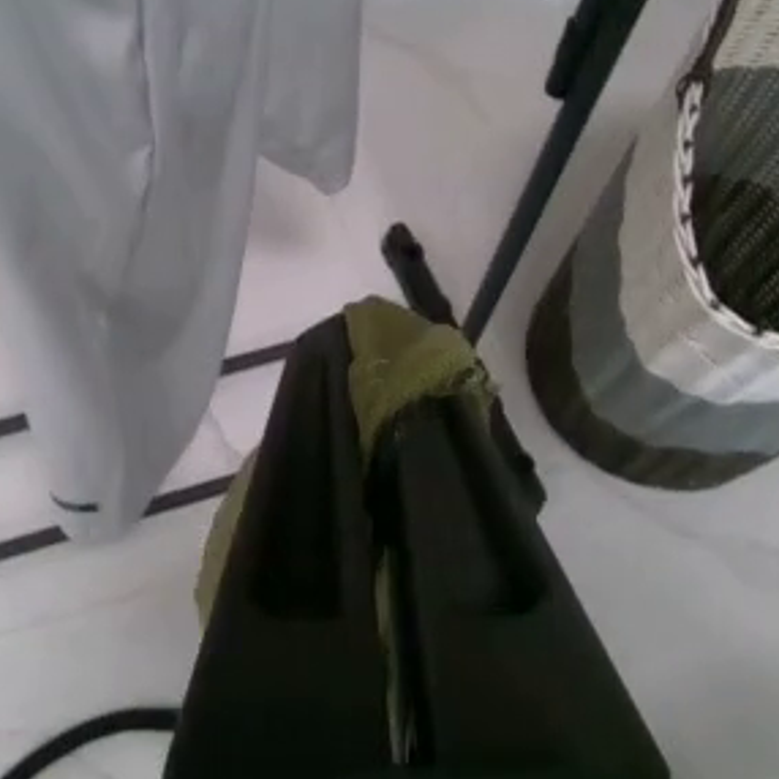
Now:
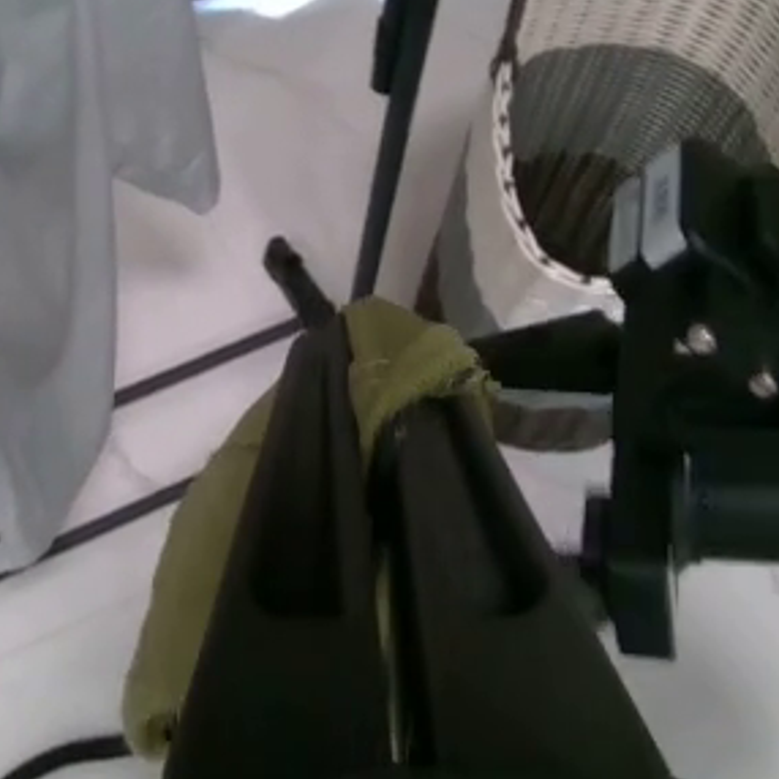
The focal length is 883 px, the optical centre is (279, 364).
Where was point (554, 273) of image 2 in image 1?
[724, 320]
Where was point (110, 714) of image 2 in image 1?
[175, 686]
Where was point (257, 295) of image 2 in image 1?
[371, 282]
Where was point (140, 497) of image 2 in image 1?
[229, 471]
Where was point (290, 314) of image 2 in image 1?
[402, 305]
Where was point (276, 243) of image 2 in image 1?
[397, 230]
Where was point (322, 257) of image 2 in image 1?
[445, 252]
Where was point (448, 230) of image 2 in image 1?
[589, 246]
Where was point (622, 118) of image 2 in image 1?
out of view
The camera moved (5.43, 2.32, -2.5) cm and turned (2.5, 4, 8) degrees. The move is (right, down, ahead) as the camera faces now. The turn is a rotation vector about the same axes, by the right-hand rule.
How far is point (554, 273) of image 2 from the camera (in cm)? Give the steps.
Same point in image 1: (724, 320)
Lens distortion: small
With the camera's turn undone = (724, 320) rotated by (-2.5, -4, -8) degrees = (641, 304)
Shift in x = 641 - 554 = 87 px
Pixels from centre = 641 - 279 = 362 px
Depth = (focal length · move right - pixels from centre · move ahead) / shift = (883 · 5.43 - 362 · (-2.5)) / 87 = (4794.69 - (-905)) / 87 = 5699.69 / 87 = 65.5 cm
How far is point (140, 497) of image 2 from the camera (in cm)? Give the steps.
Same point in image 1: (229, 471)
Lens distortion: small
With the camera's turn undone = (229, 471) rotated by (-2.5, -4, -8) degrees = (185, 521)
Shift in x = 185 - 140 = 45 px
Pixels from centre = 185 - 279 = -94 px
Depth = (focal length · move right - pixels from centre · move ahead) / shift = (883 · 5.43 - (-94) · (-2.5)) / 45 = (4794.69 - 235) / 45 = 4559.69 / 45 = 101.3 cm
